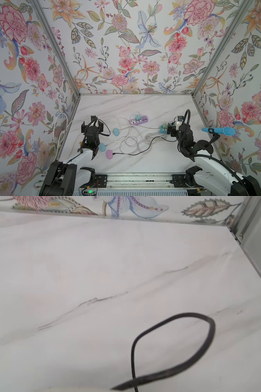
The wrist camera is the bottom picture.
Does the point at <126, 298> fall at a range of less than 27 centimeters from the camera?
No.

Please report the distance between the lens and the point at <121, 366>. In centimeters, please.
27.2 centimeters.

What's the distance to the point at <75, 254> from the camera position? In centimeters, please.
39.9 centimeters.

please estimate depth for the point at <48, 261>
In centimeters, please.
37.6 centimeters.

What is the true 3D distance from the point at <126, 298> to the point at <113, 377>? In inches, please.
4.9 inches.

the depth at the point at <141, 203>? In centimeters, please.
52.8 centimeters.

